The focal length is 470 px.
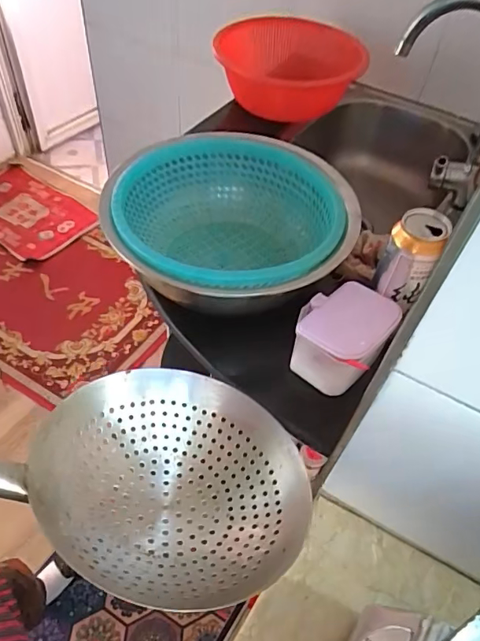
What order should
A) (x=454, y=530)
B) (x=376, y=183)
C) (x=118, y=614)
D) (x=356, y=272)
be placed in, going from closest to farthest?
(x=454, y=530) → (x=356, y=272) → (x=118, y=614) → (x=376, y=183)

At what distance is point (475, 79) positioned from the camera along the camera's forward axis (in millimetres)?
1220

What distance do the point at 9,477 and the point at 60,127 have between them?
2.288 metres

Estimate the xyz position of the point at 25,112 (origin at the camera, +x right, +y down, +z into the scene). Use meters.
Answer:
(-0.964, -0.885, 2.285)

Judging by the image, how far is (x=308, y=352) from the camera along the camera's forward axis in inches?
23.49

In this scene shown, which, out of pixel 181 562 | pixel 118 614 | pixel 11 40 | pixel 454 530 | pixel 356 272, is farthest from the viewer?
pixel 11 40

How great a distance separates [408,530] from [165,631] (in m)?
0.766

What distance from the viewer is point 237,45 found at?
1158 mm

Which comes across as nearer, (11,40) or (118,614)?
(118,614)

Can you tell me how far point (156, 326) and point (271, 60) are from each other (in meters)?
0.837

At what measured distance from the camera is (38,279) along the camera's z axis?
71.15 inches

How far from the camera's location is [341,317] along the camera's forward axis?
563 millimetres

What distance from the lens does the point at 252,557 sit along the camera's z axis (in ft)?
1.401

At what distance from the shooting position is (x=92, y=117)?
7.336 feet

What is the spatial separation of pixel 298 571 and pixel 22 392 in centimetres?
126.5

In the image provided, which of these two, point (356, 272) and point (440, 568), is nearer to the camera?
point (440, 568)

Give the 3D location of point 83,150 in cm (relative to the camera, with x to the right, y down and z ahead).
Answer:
(-74.2, -75.3, 236.9)

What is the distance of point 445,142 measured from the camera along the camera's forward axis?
1.139 meters

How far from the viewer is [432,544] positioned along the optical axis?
531 mm

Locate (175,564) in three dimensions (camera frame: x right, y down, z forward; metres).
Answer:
(-0.065, 0.243, 0.424)

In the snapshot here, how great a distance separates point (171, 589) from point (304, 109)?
905 millimetres

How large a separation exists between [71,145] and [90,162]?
0.565ft

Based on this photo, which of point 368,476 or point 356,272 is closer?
point 368,476
